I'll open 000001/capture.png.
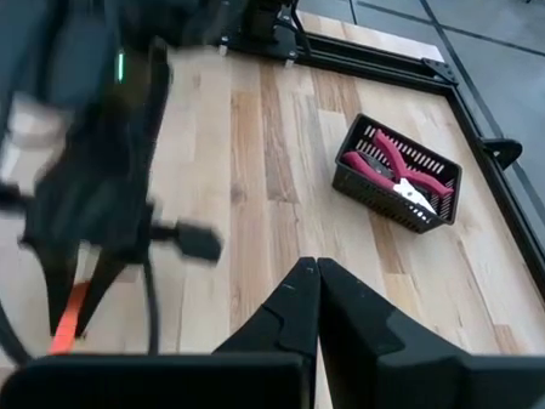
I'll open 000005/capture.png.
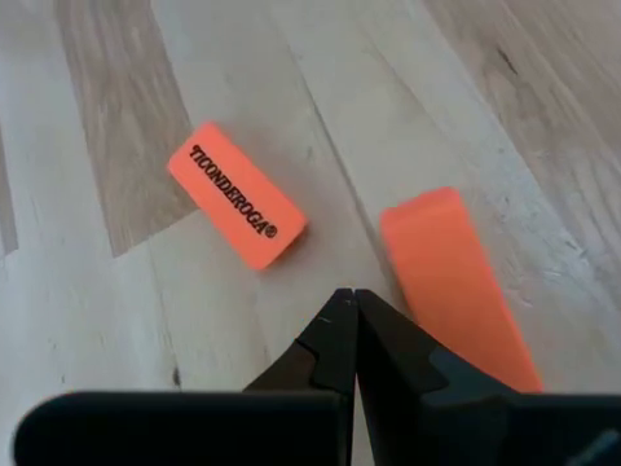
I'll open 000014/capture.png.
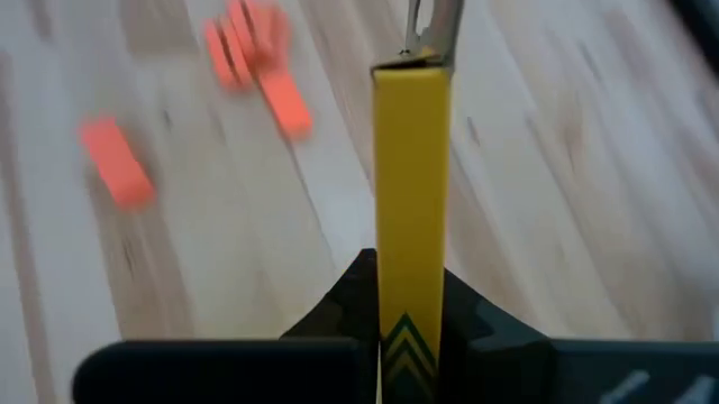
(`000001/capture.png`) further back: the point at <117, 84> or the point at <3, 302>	point at <3, 302>
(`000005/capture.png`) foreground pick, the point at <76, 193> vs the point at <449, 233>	point at <449, 233>
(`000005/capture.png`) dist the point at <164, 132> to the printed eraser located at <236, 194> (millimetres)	50
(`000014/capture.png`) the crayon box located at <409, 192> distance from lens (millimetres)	59
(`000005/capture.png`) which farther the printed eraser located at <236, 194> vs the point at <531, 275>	printed eraser located at <236, 194>
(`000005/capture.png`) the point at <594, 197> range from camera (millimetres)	102
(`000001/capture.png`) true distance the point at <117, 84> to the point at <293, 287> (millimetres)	167
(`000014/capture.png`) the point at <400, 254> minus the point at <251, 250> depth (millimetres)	-179
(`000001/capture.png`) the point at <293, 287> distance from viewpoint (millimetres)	85
